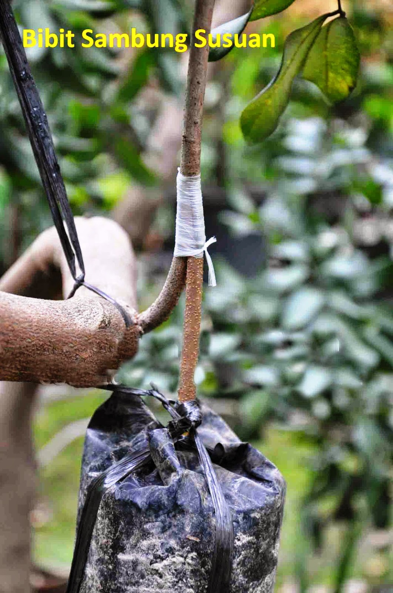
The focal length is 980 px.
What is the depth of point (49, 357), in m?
0.526
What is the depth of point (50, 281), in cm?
78.6
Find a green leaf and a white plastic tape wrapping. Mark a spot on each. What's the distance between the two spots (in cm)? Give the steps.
Green leaf: pixel (279, 86), depth ≈ 61.1 cm
White plastic tape wrapping: pixel (191, 222), depth ≈ 54.9 cm
Difference in the image plane ≈ 10.5 cm
Depth difference = 61.1 - 54.9 = 6.2 cm
Straight-line distance = sqrt(difference in the image plane^2 + depth difference^2) = sqrt(10.5^2 + 6.2^2) = 12.2 cm
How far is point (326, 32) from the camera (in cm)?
60.4
